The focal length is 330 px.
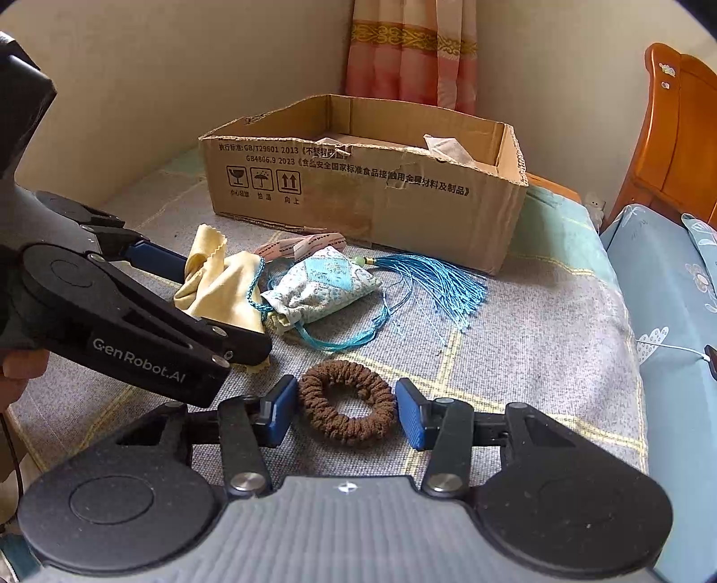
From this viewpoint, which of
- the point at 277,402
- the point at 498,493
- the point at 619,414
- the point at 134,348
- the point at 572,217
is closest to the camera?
the point at 498,493

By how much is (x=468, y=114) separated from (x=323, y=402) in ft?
3.229

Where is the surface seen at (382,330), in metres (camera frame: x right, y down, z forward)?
(0.020, 0.013, 0.199)

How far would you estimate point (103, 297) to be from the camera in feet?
0.289

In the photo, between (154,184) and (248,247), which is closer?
(248,247)

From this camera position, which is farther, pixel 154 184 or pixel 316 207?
pixel 154 184

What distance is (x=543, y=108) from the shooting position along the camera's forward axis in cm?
86.4

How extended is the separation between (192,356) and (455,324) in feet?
0.516

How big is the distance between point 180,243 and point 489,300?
252mm

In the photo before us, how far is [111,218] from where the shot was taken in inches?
6.23

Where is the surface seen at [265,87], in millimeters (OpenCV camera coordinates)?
(-158, -421, 523)

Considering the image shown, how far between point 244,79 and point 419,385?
0.578 meters

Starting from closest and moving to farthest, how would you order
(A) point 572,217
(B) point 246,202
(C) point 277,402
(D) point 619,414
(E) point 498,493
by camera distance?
(E) point 498,493
(C) point 277,402
(D) point 619,414
(B) point 246,202
(A) point 572,217

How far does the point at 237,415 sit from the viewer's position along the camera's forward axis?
8.7 cm

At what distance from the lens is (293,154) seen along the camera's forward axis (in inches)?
8.57

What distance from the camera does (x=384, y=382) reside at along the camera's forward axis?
0.145 meters

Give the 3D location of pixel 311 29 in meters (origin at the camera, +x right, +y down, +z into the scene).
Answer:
(-0.082, -0.617, 0.544)

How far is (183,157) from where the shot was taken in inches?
16.18

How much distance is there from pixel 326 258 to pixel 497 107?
3.717 ft

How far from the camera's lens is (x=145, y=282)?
223 mm

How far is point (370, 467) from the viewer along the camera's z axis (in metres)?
0.139

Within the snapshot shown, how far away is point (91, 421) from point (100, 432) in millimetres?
11

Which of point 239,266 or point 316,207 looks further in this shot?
point 316,207
